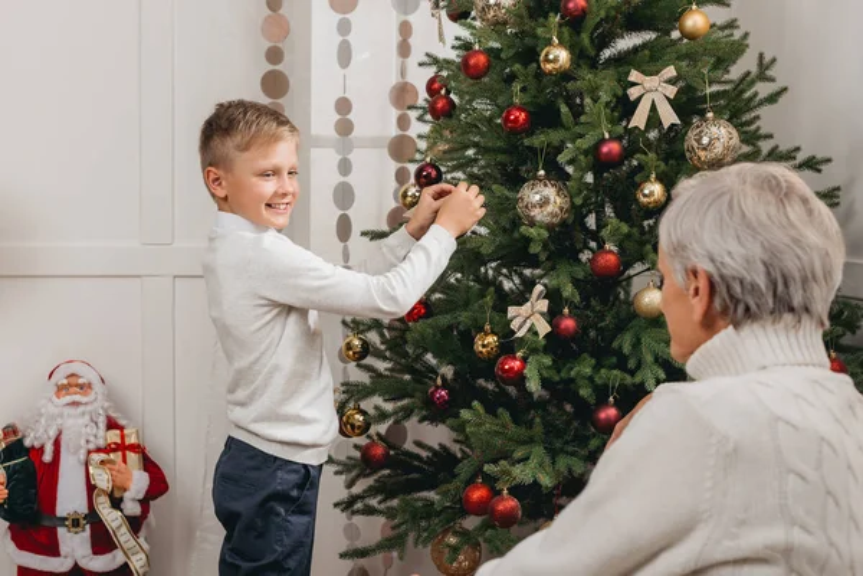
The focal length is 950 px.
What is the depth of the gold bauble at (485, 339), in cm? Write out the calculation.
Opposite edges: (487, 322), (487, 359)
True span ≈ 8.2 cm
Apparent span = 359 - 322 = 37 px
Distance from the camera = focal length × true span / apparent span = 950 × 8.2 / 37 = 210.5 cm
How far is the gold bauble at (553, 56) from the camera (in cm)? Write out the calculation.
Opposite edges: (554, 38), (554, 74)
True span ≈ 7.8 cm
Apparent span = 74 - 38 = 36 px
Distance from the camera = focal length × true span / apparent span = 950 × 7.8 / 36 = 205.8 cm
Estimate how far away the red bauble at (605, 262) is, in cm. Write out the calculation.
Opposite edges: (589, 262), (621, 262)
True span ≈ 6.9 cm
Apparent span = 621 - 589 = 32 px
Distance from the camera = focal length × true span / apparent span = 950 × 6.9 / 32 = 204.8 cm
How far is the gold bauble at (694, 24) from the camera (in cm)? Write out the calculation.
Opposite edges: (705, 12), (681, 36)
True span ≈ 7.2 cm
Apparent span = √((705 - 681)² + (36 - 12)²) = 34 px
Distance from the camera = focal length × true span / apparent span = 950 × 7.2 / 34 = 201.2 cm
